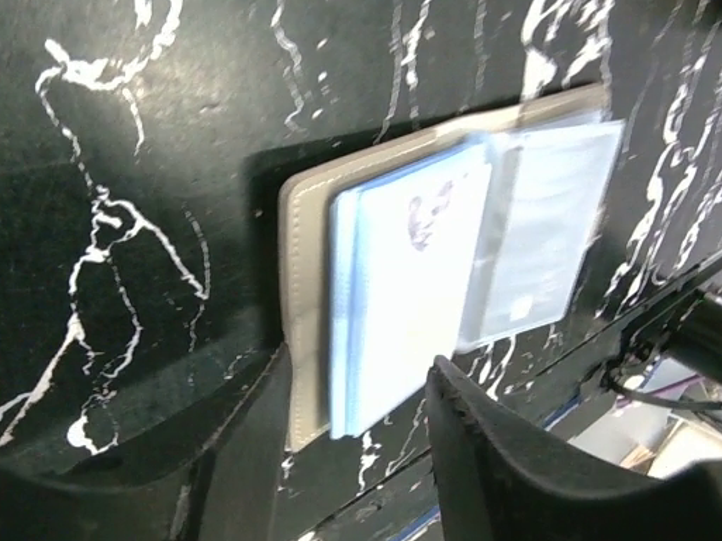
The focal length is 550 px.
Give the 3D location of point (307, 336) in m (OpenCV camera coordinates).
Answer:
(-0.016, 0.019, 0.164)

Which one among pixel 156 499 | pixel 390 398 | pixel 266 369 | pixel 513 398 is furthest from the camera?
pixel 513 398

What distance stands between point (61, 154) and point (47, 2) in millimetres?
27

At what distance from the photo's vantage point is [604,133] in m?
0.205

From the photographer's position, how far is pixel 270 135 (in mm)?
136

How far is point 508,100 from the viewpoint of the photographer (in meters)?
0.191

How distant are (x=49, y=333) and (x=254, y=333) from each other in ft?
0.185

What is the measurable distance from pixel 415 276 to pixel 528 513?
0.116 meters

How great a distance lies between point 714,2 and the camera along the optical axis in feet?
0.842

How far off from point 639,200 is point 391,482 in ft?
0.685

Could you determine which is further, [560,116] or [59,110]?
[560,116]

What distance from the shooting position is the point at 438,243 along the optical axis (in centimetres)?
17.5

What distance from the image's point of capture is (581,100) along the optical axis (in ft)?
0.704

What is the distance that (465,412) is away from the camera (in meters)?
0.099

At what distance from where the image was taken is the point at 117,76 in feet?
0.354

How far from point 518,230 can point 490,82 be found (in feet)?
0.186

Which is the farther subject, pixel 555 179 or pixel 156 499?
pixel 555 179

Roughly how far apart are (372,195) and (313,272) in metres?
0.027

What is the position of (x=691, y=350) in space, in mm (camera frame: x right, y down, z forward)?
(278, 67, 456)

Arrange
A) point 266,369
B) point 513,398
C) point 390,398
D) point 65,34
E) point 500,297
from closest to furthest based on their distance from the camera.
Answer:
1. point 65,34
2. point 266,369
3. point 390,398
4. point 500,297
5. point 513,398

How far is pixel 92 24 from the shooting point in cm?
10.1

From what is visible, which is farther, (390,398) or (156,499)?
(390,398)

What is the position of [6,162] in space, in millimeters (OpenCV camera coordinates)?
(-66, -20, 102)
